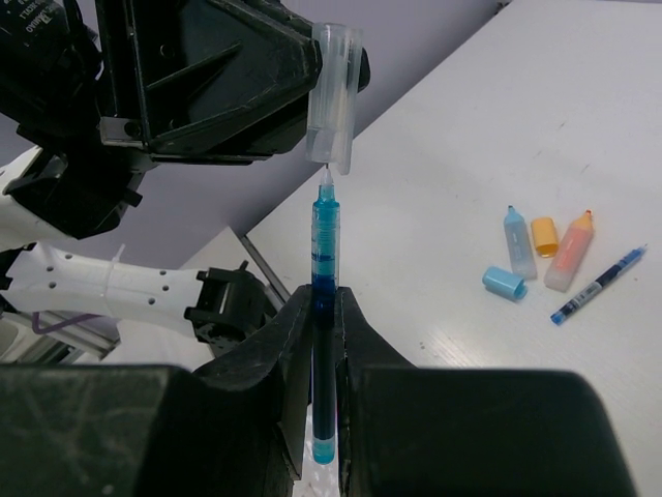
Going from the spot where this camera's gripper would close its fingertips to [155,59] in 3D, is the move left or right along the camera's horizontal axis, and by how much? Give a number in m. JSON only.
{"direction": "left", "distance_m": 0.066}

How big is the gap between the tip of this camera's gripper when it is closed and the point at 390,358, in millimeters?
67

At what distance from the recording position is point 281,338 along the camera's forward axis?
3.81 inches

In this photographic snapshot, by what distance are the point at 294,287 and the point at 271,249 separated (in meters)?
0.103

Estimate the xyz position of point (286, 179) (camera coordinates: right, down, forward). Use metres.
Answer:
(-0.102, -0.124, 0.767)

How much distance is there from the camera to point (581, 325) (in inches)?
15.48

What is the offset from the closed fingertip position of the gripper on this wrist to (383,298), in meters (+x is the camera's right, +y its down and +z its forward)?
(0.060, 0.048, 0.366)

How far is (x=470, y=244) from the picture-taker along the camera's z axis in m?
0.504

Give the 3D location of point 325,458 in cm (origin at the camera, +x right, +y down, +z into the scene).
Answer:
(-0.6, 8.5, 16.2)

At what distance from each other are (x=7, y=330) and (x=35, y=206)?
800 mm

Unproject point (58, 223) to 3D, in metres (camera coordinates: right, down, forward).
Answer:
(-0.200, -0.016, 0.285)

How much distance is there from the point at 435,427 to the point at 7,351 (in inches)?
44.00

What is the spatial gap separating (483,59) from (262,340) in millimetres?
757

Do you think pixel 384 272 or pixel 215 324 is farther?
pixel 384 272

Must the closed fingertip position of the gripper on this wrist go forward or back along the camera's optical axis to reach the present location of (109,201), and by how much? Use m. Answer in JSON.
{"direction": "forward", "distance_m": 0.119}

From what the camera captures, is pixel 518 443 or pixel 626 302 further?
pixel 626 302

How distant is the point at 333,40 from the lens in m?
0.117

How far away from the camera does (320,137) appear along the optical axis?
12.6cm

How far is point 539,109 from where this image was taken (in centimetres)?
58.2

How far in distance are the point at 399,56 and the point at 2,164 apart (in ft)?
2.141

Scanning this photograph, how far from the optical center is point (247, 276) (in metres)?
0.456

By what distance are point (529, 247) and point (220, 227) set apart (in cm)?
52.1

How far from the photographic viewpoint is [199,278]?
1.449 ft

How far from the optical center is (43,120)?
222mm

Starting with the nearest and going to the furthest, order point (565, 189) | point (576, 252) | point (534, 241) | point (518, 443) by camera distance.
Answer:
point (518, 443) < point (576, 252) < point (534, 241) < point (565, 189)

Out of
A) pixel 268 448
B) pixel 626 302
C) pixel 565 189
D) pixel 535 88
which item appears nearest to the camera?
pixel 268 448

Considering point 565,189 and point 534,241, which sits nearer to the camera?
point 534,241
